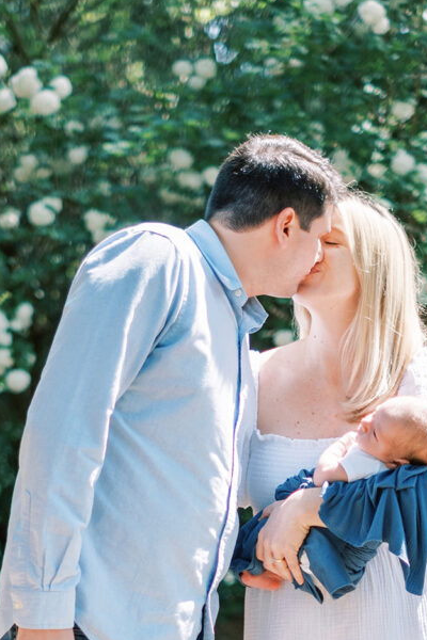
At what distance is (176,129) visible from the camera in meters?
4.67

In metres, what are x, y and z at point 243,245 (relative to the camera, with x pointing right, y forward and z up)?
(0.06, 2.04, 0.14)

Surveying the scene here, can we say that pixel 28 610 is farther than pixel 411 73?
No

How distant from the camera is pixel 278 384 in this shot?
2.48 metres

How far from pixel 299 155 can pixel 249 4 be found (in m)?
3.38

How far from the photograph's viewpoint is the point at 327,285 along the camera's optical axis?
2.41m

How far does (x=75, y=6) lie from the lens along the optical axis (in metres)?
5.70

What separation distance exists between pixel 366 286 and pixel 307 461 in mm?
412

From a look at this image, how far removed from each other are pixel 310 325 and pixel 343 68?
99.7 inches

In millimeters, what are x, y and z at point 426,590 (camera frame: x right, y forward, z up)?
(449, 2239, -571)

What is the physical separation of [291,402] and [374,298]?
0.30m

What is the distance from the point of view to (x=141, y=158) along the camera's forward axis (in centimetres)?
484

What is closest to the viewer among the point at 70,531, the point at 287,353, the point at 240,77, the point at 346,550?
the point at 70,531

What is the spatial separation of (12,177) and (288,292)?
330 cm

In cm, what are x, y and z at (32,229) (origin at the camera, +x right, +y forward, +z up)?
(-88, 518, 44)

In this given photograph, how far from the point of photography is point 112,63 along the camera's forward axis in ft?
17.3

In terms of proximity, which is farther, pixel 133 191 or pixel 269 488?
pixel 133 191

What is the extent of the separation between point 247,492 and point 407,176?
2606 mm

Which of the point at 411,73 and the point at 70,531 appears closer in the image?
the point at 70,531

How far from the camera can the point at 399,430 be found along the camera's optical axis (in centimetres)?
201

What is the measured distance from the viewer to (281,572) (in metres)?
2.12

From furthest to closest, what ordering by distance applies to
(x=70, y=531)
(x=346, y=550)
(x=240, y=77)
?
1. (x=240, y=77)
2. (x=346, y=550)
3. (x=70, y=531)

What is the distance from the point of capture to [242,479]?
236cm
